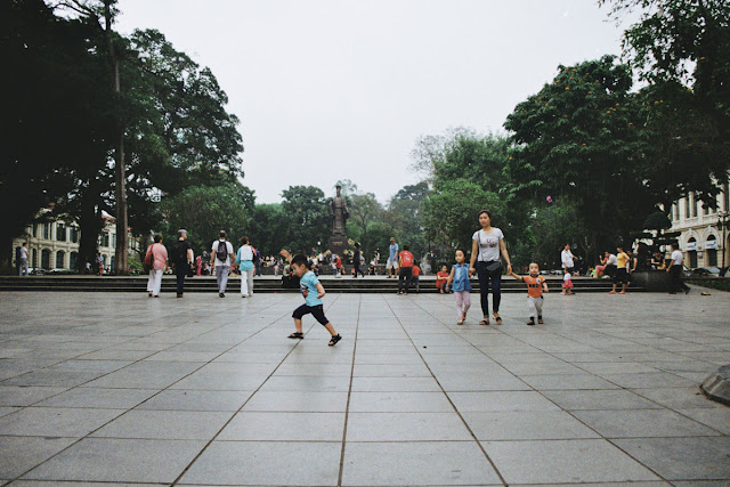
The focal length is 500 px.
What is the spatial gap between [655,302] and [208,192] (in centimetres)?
3129

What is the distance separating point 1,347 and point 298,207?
181 ft

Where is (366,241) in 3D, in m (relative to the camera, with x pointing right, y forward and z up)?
(0.23, 66.31, 0.30)

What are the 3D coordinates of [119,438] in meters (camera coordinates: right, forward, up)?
(-1.48, 3.00, -1.17)

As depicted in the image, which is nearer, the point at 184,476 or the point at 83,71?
the point at 184,476

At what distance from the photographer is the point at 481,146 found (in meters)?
41.9

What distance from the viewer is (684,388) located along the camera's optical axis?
4.21m

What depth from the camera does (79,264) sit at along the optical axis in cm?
3080

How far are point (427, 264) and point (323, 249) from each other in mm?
19415

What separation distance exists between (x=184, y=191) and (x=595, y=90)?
2788 cm

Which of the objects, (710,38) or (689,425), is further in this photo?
(710,38)

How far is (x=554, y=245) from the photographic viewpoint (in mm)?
53781

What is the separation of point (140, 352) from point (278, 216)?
182ft

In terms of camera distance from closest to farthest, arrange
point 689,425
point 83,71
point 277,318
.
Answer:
point 689,425 → point 277,318 → point 83,71

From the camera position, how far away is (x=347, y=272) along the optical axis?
33.7 m

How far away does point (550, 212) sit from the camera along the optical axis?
56375mm

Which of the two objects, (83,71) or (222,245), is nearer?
(222,245)

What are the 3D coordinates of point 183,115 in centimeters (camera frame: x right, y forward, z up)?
(-1556, 4259, 1092)

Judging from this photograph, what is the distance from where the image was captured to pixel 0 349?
19.2 feet

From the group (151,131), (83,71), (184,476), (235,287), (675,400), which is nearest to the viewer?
(184,476)

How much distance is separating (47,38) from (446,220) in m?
26.3

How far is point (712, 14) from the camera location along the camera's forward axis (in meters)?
11.3

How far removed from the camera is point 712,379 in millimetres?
4070
